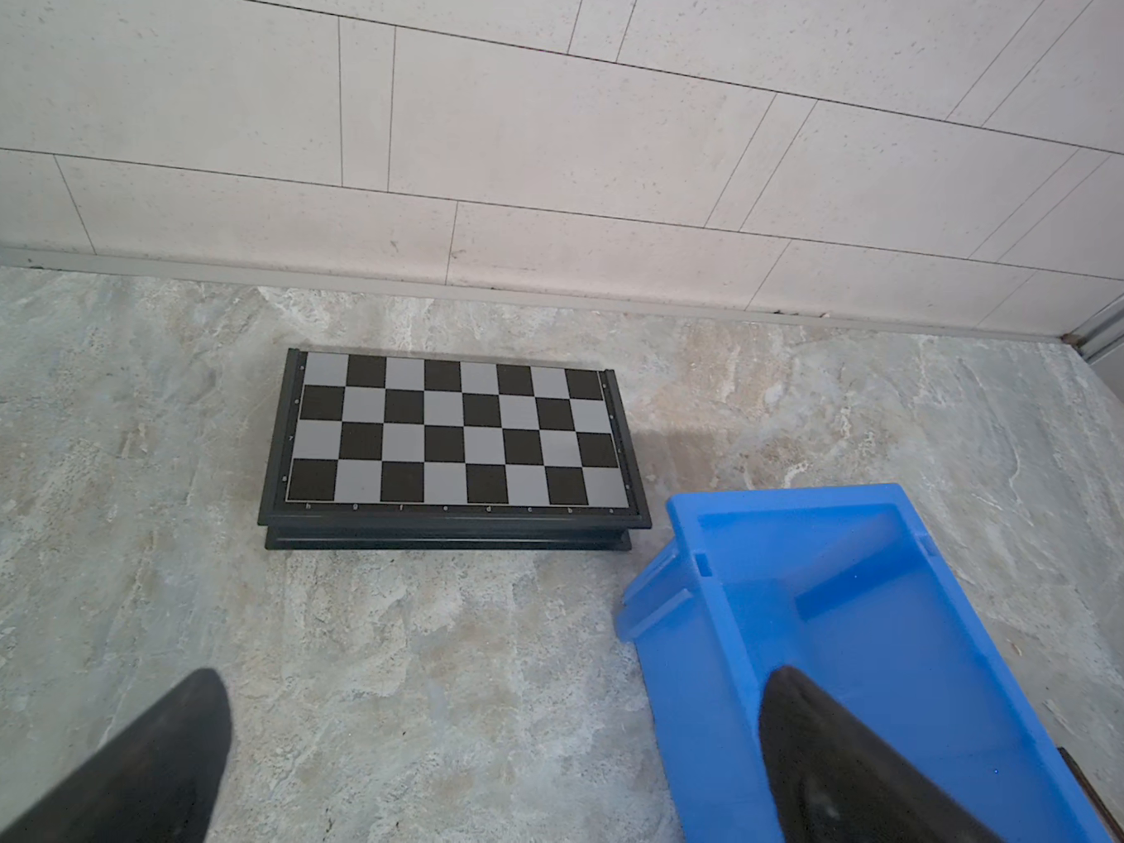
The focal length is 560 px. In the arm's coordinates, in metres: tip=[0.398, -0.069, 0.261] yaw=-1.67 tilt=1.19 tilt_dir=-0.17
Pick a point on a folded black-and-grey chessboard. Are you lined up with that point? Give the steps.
Folded black-and-grey chessboard: pixel (447, 436)
Spot straight below the gripper: (408, 808)
Error right in the picture: about 0.003 m
Error up in the picture: about 0.184 m
Picture right, in the arm's axes = (cos(yaw), sin(yaw)) = (cos(-1.67), sin(-1.67)) = (-0.099, -0.995)
Picture up, in the arm's axes = (-sin(yaw), cos(yaw)) = (0.995, -0.099)
Move = error right * picture right + error up * picture up = 0.003 * (-0.099, -0.995) + 0.184 * (0.995, -0.099) = (0.183, -0.021) m
Target = tip + move = (0.398, -0.069) + (0.183, -0.021) = (0.581, -0.090) m
Length of the move = sqrt(0.183^2 + (-0.021)^2) = 0.184 m
Lined up (within 0.02 m)? 0.184 >= 0.02, so no
